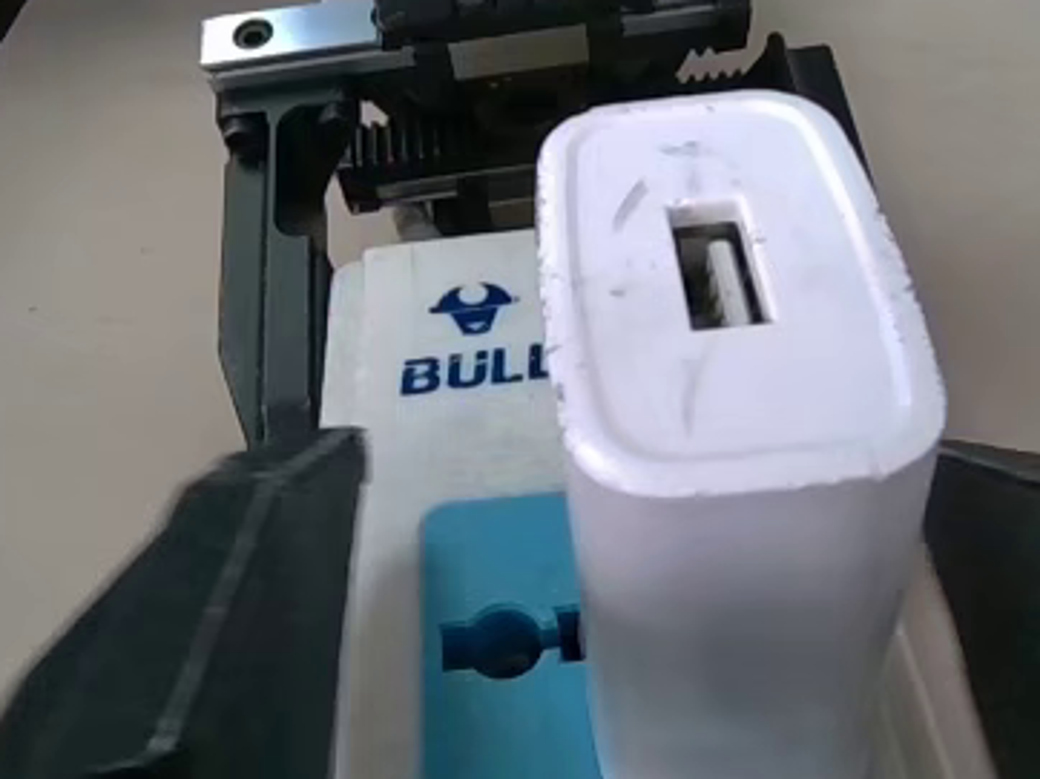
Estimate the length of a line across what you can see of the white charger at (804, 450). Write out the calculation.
True size ~ 2.5 cm
Endpoints: (569, 479), (939, 434)
Apparent size = sqrt((939 - 569)**2 + (479 - 434)**2) = 373 px
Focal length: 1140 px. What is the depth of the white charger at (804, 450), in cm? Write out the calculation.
Distance = focal length * true size / apparent size = 1140 * 2.5 / 373 = 7.6 cm
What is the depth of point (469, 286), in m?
0.140
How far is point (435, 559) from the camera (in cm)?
11.5
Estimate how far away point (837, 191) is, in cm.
9.4
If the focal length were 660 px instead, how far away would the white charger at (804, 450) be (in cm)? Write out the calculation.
Distance = focal length * true size / apparent size = 660 * 2.5 / 373 = 4.4 cm
